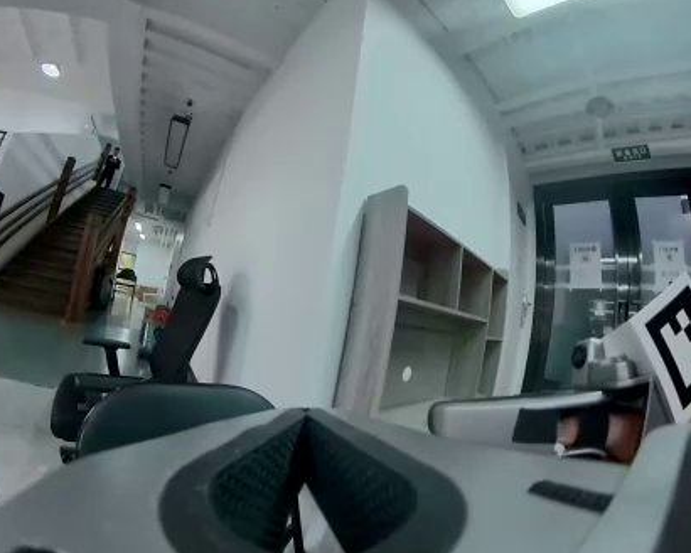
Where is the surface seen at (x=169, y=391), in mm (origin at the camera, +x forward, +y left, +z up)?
(388, 333, -225)

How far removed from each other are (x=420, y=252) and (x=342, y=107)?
53.1cm

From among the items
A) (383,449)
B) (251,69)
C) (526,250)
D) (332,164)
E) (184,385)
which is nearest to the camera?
(383,449)

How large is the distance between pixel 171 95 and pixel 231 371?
2.801 m

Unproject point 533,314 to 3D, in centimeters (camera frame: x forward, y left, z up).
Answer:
(235.4, -192.8, -36.4)

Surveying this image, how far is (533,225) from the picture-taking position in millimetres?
2432

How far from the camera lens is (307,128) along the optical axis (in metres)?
0.888

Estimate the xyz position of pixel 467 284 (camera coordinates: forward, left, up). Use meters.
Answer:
(1.045, -0.515, -0.029)

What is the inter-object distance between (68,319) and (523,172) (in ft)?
16.601

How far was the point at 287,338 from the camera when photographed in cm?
69.6

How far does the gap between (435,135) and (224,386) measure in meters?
1.139

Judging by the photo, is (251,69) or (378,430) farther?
(251,69)

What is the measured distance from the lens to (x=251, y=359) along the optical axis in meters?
0.846

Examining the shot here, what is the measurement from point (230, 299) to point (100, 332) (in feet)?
7.446

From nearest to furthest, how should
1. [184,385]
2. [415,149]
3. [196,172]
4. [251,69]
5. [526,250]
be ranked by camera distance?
[184,385]
[415,149]
[251,69]
[526,250]
[196,172]

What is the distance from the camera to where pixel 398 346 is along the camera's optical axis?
0.794 metres

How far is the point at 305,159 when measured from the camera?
84.0cm

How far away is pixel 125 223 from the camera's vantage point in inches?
139.49

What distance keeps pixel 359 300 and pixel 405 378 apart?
389mm

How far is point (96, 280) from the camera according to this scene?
275.3 centimetres

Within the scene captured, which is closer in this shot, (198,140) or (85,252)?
(85,252)

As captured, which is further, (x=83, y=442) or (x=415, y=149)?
(x=415, y=149)

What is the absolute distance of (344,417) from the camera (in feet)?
0.331
